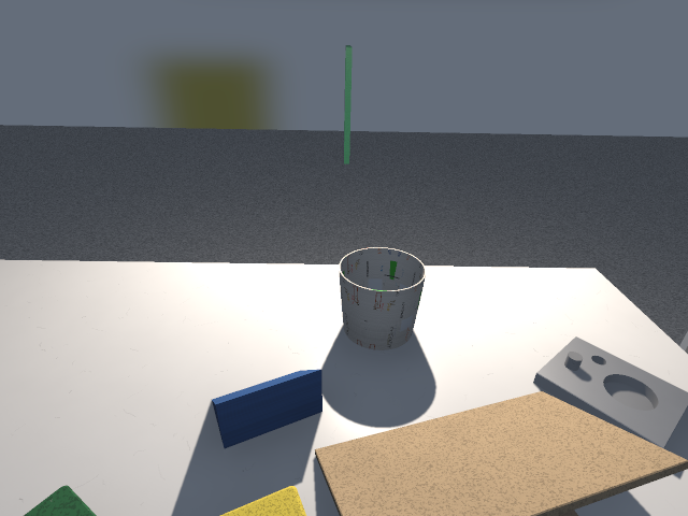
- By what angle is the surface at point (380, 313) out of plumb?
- ~5°
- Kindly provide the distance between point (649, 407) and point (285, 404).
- ~266 millimetres
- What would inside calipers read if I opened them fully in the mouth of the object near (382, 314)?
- ~72 millimetres
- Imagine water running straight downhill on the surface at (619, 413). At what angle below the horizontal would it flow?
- ~0°
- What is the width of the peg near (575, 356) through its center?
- ~11 millimetres
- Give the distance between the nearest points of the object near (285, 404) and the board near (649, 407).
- ~168 millimetres
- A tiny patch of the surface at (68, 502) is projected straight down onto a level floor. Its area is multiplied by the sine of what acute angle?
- ~90°
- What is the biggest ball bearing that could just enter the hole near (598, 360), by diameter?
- ~11 millimetres
